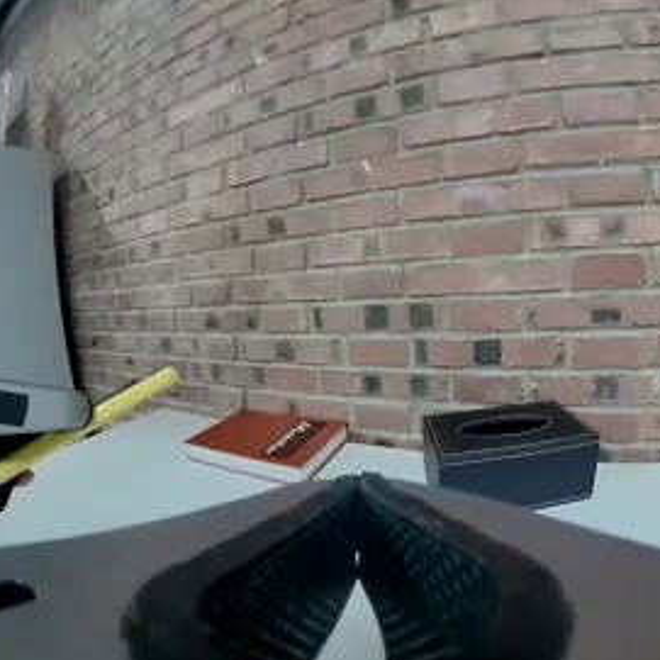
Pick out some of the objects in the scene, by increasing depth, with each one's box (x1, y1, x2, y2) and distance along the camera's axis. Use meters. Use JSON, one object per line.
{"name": "black tissue box", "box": [424, 402, 599, 509], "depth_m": 0.380}
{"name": "red book", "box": [185, 409, 346, 482], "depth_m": 0.566}

